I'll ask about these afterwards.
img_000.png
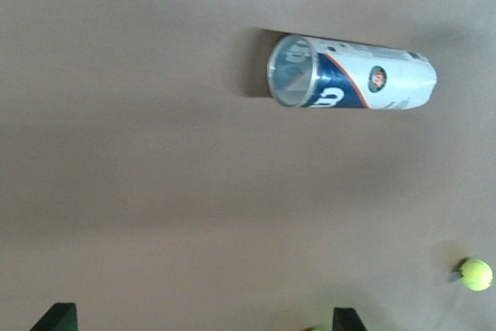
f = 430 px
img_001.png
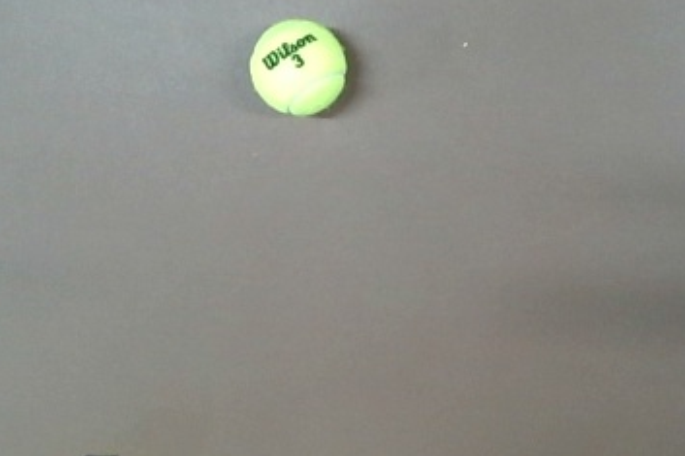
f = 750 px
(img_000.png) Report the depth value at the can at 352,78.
0.456m from the camera.
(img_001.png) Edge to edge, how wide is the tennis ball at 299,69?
About 0.068m across.
